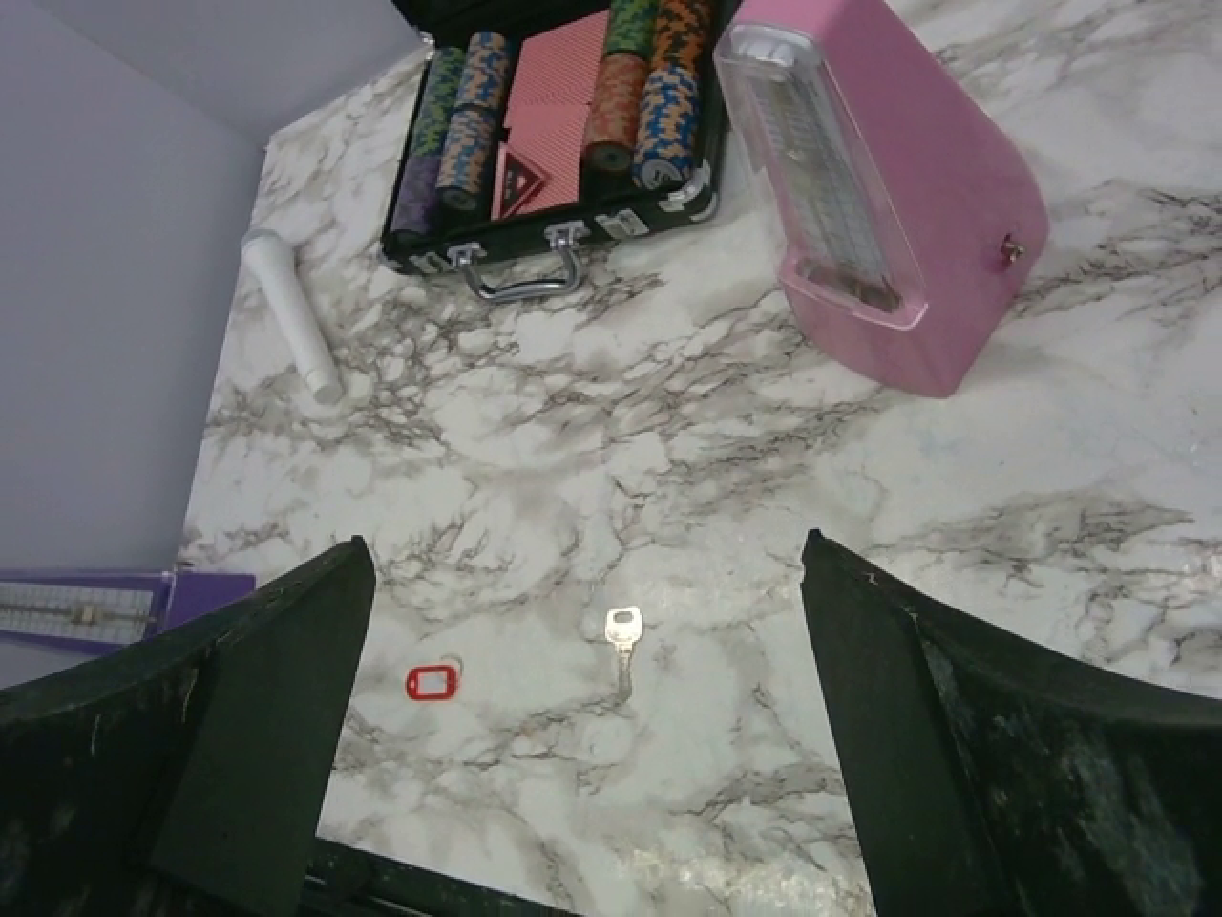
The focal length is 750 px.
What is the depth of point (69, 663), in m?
0.686
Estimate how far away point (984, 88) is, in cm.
40.1
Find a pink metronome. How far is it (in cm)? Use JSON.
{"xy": [909, 209], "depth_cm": 28.4}
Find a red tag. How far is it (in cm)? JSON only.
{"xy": [430, 682], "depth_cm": 51.0}
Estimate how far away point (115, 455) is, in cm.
73.8
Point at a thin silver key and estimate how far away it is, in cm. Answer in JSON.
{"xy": [625, 625], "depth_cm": 43.8}
